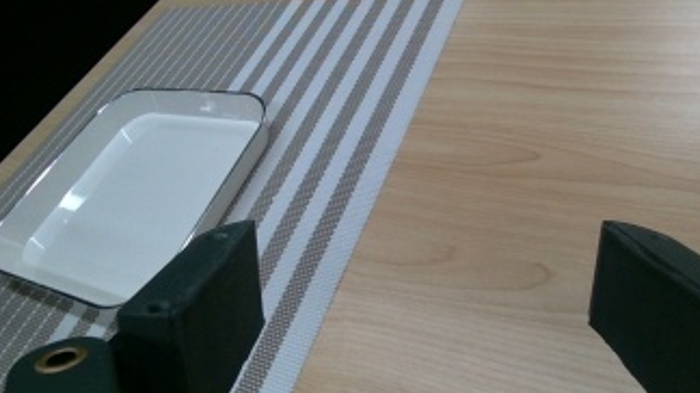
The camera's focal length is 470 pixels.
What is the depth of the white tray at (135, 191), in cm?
28.1
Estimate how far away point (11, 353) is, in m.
0.250
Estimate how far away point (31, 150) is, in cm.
36.4
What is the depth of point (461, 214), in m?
0.222
